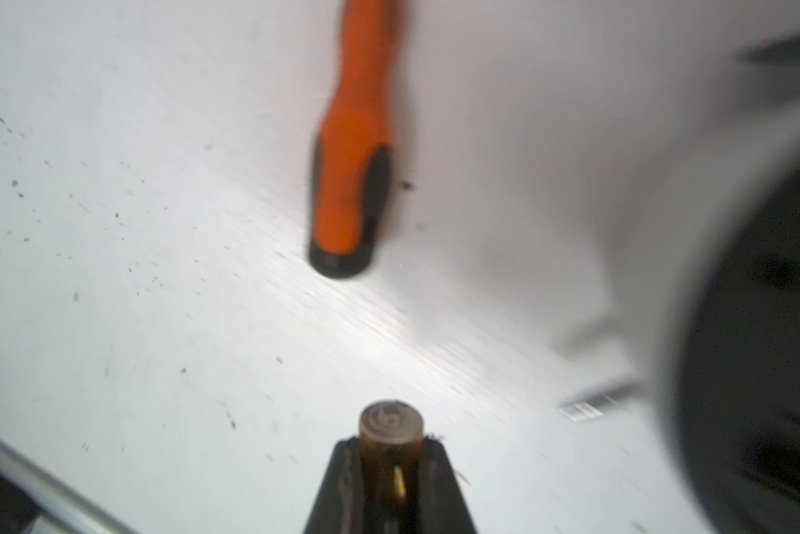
Along the camera's viewing axis, the small cylindrical battery at (389, 422) is 3 inches out.
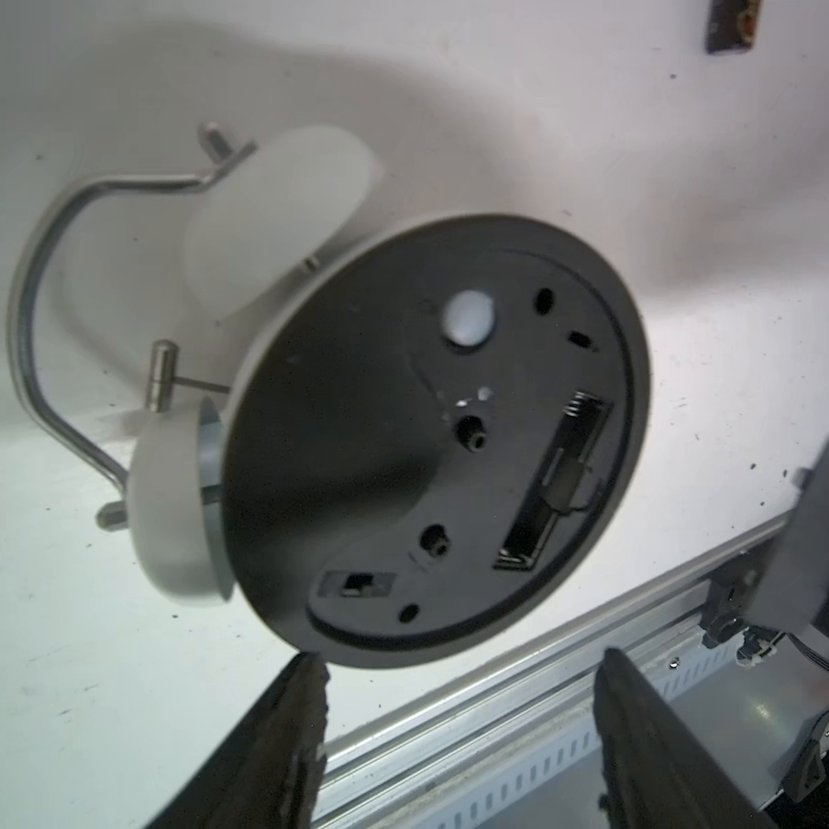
Along the camera's viewing axis, the white table at (813, 287) is 10 inches out.
